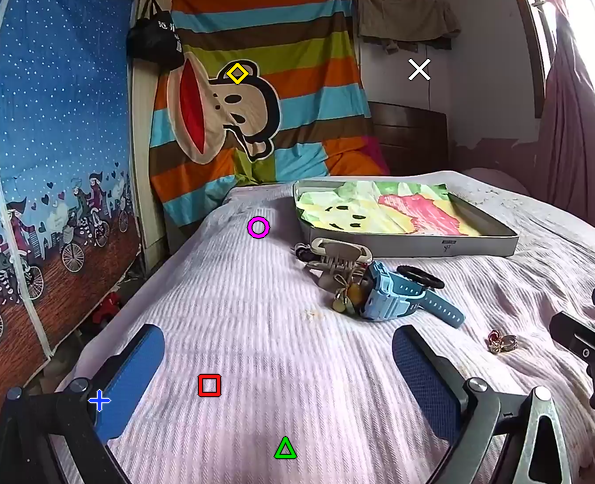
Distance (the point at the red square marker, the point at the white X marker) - 2167 millimetres.
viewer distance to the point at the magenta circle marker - 352 millimetres.
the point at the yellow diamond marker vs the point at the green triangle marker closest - The point at the green triangle marker.
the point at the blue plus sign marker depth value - 52 millimetres.
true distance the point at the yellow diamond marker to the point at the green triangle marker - 1752 millimetres.
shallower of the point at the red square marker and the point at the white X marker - The point at the red square marker.
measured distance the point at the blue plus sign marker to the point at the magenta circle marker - 307 millimetres.
